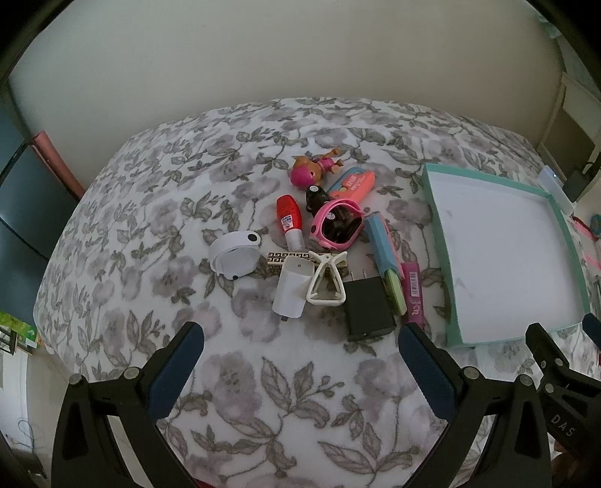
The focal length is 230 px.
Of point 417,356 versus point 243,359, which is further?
point 243,359

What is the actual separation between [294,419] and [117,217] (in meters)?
0.462

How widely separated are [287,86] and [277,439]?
0.653 meters

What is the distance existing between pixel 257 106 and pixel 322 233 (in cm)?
42.6

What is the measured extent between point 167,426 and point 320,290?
22.9cm

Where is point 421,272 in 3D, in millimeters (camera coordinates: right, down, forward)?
(130, 16, 222)

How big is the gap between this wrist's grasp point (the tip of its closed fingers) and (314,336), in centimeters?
8.8

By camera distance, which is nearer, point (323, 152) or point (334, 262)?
point (334, 262)

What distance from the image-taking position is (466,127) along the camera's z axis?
0.339 m

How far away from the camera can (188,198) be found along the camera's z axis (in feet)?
1.076

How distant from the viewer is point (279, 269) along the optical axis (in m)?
0.241

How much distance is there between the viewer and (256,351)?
0.207 m

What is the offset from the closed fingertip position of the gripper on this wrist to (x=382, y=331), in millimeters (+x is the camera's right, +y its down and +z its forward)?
(71, 28, 50)

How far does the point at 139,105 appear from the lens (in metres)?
0.498

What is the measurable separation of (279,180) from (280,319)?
7.65 inches

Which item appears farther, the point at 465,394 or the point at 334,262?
the point at 334,262

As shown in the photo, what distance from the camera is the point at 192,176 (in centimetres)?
35.8

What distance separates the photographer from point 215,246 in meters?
0.222

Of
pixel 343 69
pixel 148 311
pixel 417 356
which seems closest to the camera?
pixel 417 356

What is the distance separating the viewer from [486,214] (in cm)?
23.8

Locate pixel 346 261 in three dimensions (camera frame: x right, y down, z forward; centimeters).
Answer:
(4.5, 0.4, 22.1)

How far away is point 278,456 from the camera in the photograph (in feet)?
0.502

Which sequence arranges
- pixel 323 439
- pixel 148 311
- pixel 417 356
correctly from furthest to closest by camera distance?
pixel 148 311
pixel 323 439
pixel 417 356

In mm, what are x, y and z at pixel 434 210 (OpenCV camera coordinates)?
(155, -54, 230)

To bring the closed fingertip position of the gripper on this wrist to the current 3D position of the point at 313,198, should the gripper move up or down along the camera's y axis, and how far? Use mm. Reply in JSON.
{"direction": "up", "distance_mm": 103}

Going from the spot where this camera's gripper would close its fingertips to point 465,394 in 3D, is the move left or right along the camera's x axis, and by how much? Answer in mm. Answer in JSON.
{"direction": "right", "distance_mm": 57}

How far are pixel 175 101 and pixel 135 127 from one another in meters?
0.227
